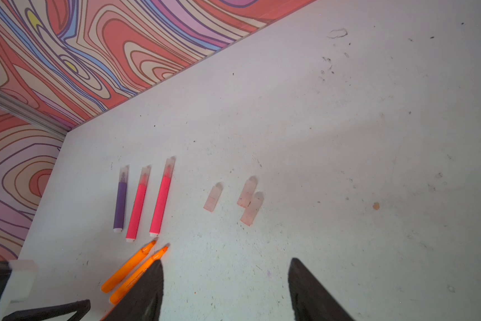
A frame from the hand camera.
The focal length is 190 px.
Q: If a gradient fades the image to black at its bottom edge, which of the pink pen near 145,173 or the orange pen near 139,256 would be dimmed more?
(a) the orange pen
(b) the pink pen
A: a
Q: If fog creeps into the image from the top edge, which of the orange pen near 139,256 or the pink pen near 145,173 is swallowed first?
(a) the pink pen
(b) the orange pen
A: a
